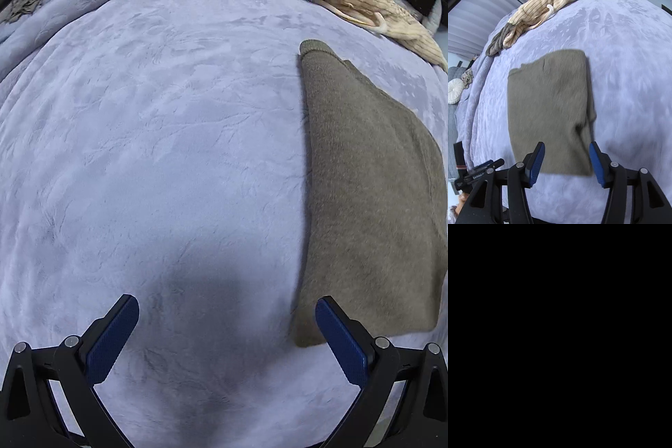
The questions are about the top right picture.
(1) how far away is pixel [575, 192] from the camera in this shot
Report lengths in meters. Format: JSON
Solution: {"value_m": 0.161}
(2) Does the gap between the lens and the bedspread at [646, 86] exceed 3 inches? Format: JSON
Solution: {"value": true}
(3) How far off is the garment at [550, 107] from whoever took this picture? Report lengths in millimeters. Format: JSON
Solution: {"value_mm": 229}
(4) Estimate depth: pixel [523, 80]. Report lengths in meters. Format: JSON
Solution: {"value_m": 0.295}
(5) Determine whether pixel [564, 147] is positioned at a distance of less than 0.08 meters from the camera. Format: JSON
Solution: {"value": false}
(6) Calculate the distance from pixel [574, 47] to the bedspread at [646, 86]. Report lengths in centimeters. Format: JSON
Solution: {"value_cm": 18.8}
